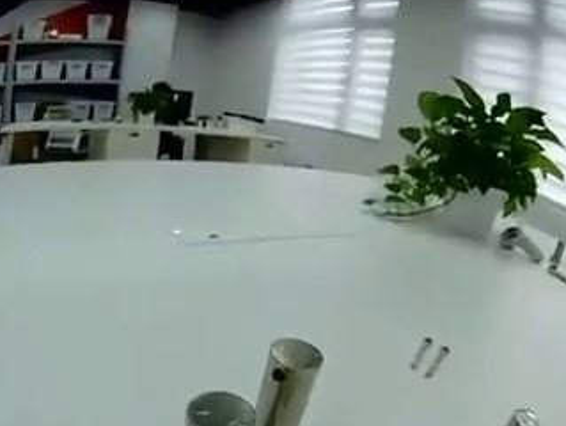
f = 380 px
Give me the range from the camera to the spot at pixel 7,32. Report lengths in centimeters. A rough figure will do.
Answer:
370 centimeters.
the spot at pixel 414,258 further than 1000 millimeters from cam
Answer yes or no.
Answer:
No.
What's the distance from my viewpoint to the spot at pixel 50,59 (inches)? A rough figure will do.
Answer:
155 inches.
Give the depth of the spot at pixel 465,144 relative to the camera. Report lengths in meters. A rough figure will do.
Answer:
0.77 meters.
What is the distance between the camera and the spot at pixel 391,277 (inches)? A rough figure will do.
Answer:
17 inches.
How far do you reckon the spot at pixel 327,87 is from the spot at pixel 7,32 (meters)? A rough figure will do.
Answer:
4.17 meters.
